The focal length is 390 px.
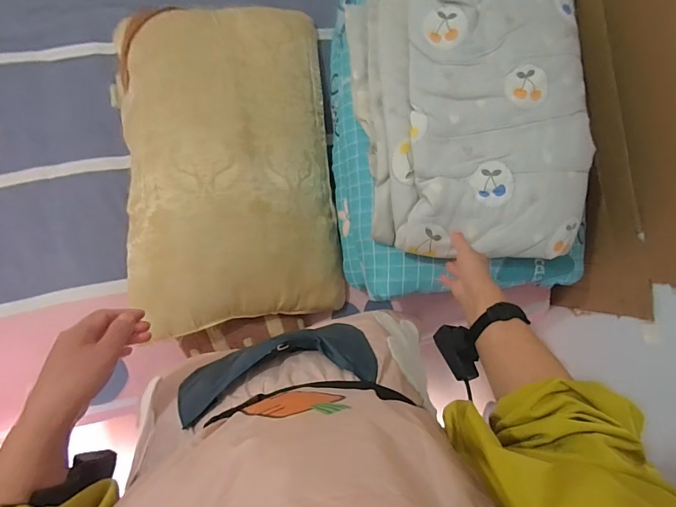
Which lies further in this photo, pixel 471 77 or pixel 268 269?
pixel 268 269

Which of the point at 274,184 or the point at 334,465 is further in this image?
the point at 274,184

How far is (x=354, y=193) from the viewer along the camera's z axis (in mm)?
699

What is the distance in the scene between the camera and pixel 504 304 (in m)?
0.444

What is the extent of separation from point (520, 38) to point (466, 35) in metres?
0.089

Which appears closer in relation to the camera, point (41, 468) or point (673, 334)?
point (41, 468)

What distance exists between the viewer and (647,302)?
710mm

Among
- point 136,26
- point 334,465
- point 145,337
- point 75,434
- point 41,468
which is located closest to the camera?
point 334,465

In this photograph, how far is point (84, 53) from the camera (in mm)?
942

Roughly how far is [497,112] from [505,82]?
5.8 centimetres

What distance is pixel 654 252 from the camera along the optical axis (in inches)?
26.71

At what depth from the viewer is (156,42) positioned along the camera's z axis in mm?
760

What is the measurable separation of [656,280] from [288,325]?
0.737 meters

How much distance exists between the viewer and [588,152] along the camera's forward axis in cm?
60.3

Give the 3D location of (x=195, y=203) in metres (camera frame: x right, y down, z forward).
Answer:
(-0.230, -0.083, 0.684)

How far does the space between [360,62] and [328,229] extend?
321 millimetres

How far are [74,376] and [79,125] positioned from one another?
77.9cm

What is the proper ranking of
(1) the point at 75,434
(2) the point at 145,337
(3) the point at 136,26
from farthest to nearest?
(1) the point at 75,434
(3) the point at 136,26
(2) the point at 145,337

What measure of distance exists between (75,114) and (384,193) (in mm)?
755

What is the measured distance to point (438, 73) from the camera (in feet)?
2.031

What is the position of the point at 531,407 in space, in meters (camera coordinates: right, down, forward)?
(0.162, 0.129, 0.302)

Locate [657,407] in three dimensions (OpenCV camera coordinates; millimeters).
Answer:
(667, 321, 721)

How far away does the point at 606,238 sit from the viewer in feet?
2.538
